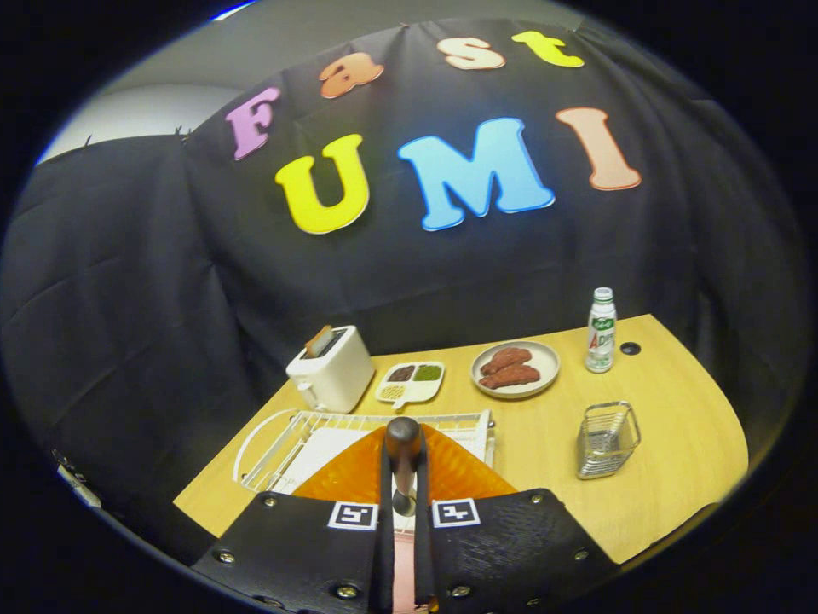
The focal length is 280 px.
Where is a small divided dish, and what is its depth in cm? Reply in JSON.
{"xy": [411, 383], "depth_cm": 66.5}
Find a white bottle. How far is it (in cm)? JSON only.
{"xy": [600, 330], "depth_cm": 45.4}
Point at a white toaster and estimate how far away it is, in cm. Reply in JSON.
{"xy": [331, 371], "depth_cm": 59.3}
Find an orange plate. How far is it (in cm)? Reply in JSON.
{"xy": [354, 474], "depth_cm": 9.0}
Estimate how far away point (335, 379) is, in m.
0.596
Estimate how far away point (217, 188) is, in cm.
78.6
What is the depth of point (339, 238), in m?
0.785
